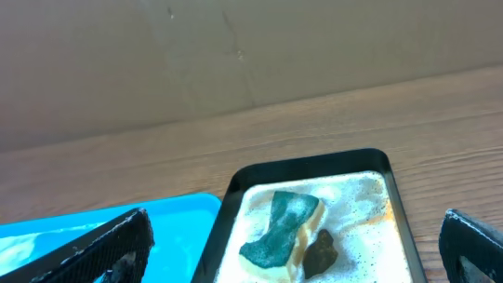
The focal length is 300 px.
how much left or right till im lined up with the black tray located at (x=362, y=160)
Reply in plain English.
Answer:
The sideways correction needed to align the end effector with the black tray located at (x=362, y=160) is 8.0 cm right.
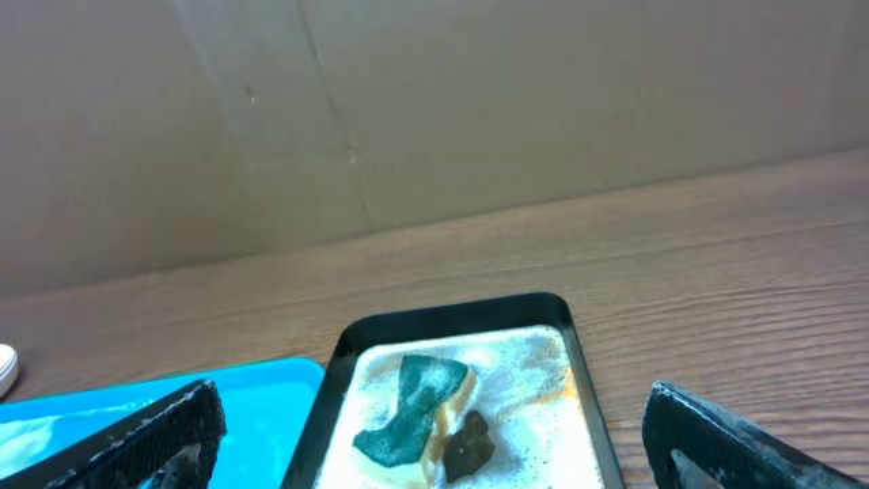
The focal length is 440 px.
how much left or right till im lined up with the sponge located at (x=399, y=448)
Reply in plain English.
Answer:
The sideways correction needed to align the end effector with the sponge located at (x=399, y=448) is 1.9 cm left.
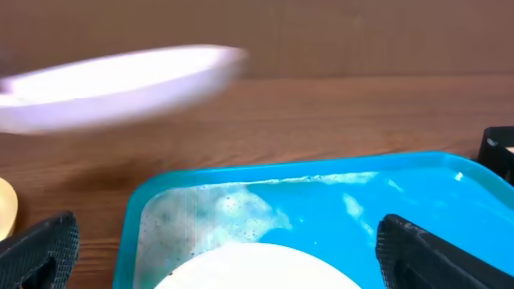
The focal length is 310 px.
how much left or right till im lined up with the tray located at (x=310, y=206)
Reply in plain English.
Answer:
The sideways correction needed to align the end effector with the tray located at (x=310, y=206) is 8.5 cm right.
